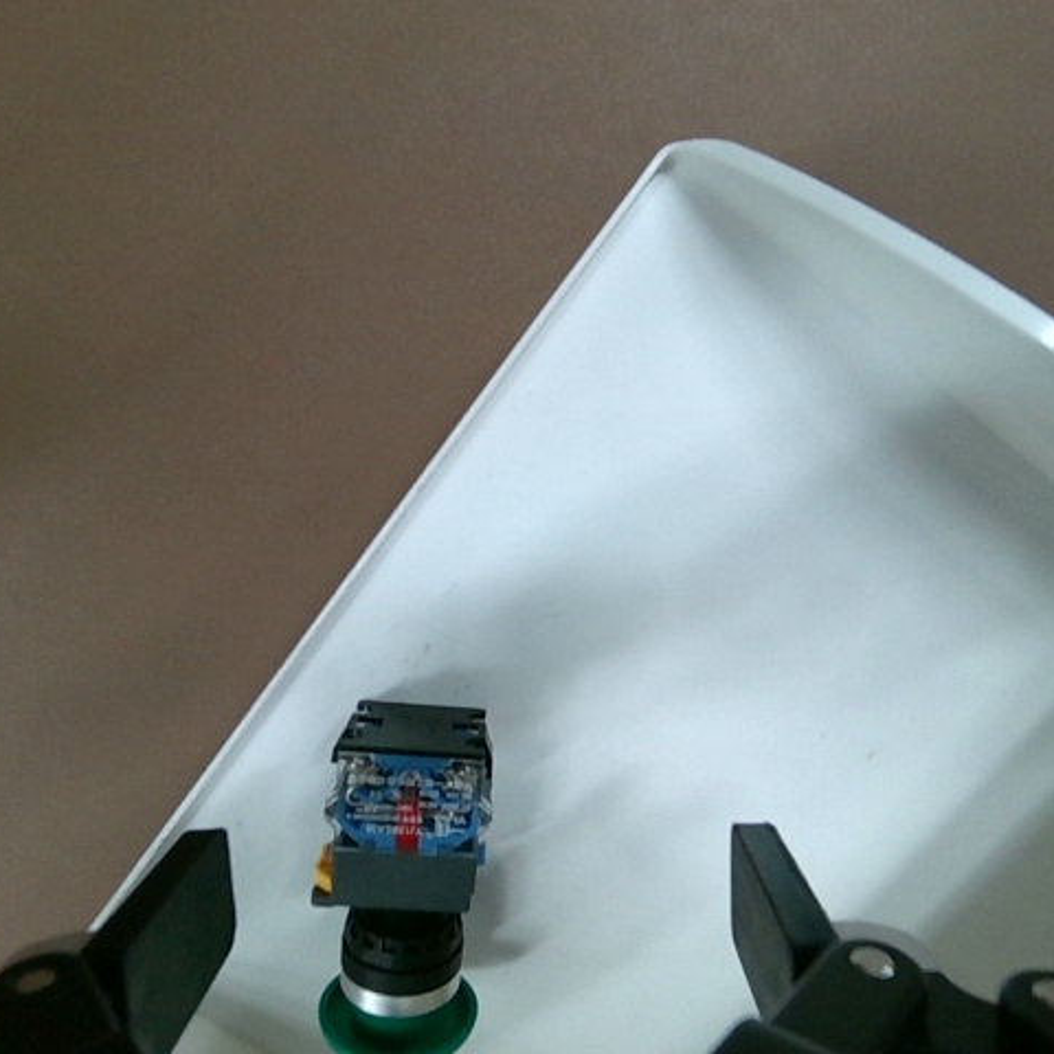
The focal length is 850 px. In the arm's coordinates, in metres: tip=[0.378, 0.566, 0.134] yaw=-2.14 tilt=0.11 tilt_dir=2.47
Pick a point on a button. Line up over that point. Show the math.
Button: at (405, 802)
Where the gripper would land: (490, 752)
Error right in the image ≈ -0.019 m
Error up in the image ≈ -0.007 m
Image right, in the arm's axes = (cos(yaw), sin(yaw)) = (cos(-2.14), sin(-2.14)) = (-0.539, -0.842)
Image up, in the arm's axes = (-sin(yaw), cos(yaw)) = (0.842, -0.539)
Move = error right · image right + error up · image up = -0.019 · (-0.539, -0.842) + (-0.007) · (0.842, -0.539) = (0.004, 0.020) m
New position = tip + move = (0.378, 0.566) + (0.004, 0.020) = (0.382, 0.586) m
Distance to move = √(0.004² + 0.020²) = 0.02040 m
Already lined up (within 0.02 m)? 0.02040 ≥ 0.02, so no
